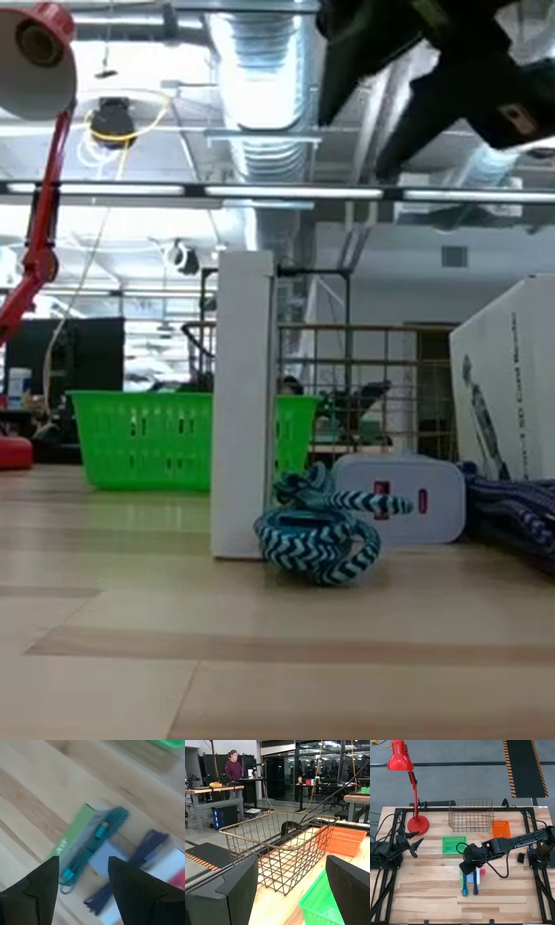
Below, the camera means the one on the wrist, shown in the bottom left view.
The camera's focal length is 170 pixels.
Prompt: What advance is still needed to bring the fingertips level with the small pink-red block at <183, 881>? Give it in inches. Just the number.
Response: 2.5

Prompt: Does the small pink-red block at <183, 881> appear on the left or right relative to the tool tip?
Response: right

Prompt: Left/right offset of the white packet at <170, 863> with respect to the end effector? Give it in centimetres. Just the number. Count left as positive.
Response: -8.5

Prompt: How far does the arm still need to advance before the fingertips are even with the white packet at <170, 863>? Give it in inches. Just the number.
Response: 1.5

